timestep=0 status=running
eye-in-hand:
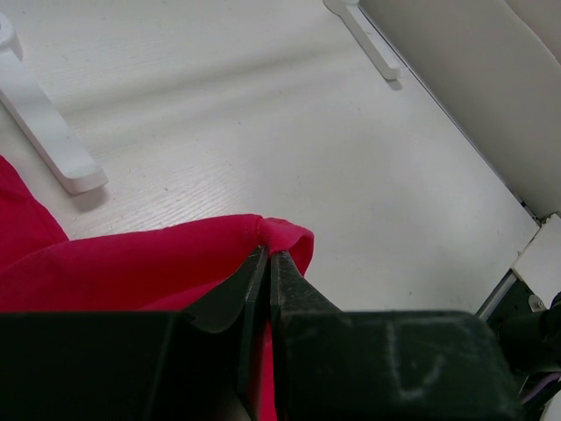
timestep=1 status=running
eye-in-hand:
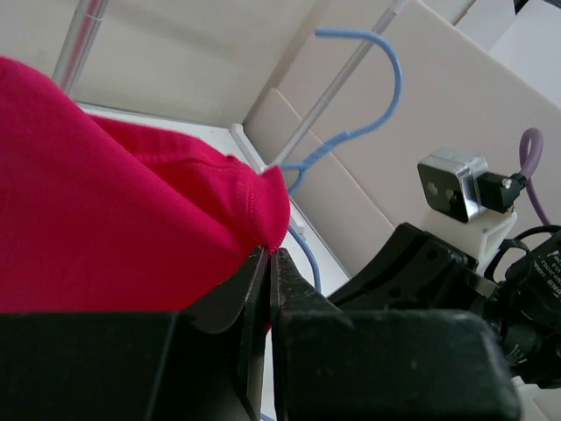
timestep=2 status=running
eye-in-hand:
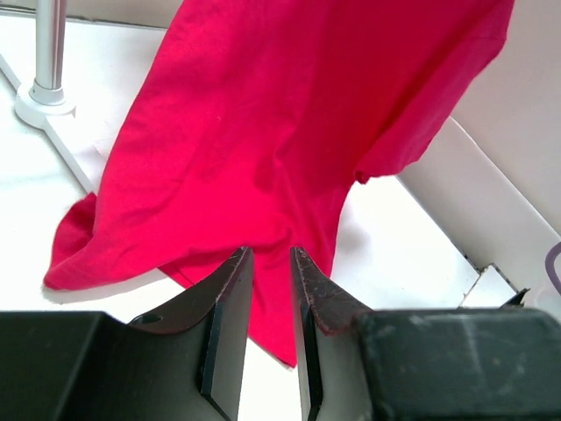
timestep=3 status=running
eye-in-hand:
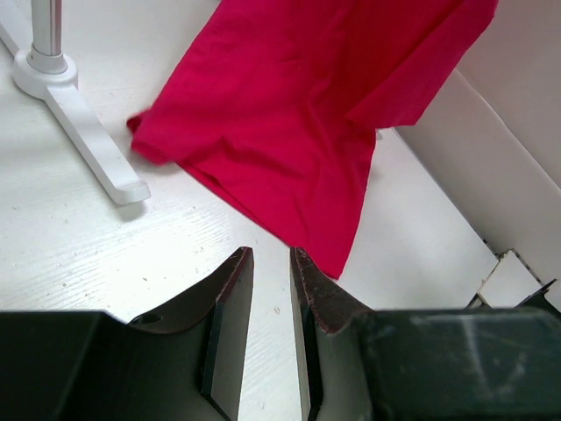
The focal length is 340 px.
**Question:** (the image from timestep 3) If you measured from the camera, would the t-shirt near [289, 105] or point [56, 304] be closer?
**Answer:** Point [56, 304].

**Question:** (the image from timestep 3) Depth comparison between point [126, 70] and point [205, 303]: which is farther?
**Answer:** Point [126, 70].

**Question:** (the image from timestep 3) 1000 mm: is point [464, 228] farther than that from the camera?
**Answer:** No.

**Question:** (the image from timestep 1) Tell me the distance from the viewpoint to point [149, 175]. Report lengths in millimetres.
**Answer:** Approx. 163 mm.

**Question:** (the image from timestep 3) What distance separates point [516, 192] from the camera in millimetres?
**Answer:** Approx. 638 mm.

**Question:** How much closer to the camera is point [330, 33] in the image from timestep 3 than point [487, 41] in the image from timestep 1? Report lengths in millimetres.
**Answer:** 1061 mm.

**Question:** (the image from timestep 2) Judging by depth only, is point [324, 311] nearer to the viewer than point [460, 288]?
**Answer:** Yes.

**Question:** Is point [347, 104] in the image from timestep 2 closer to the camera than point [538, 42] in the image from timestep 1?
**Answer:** Yes.

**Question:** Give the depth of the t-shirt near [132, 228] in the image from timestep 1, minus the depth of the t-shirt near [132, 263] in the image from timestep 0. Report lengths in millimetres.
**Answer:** -43 mm.

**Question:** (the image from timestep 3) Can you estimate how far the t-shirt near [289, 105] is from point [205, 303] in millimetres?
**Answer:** Approx. 527 mm.

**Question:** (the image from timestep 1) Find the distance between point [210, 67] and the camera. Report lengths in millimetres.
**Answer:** Approx. 792 mm.

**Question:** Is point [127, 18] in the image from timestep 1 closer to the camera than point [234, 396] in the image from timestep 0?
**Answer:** No.

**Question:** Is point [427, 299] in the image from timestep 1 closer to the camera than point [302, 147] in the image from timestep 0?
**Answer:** Yes.

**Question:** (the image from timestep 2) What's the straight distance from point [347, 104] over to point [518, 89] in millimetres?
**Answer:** Approx. 376 mm.

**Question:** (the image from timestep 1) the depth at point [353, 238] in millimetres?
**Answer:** Approx. 864 mm.

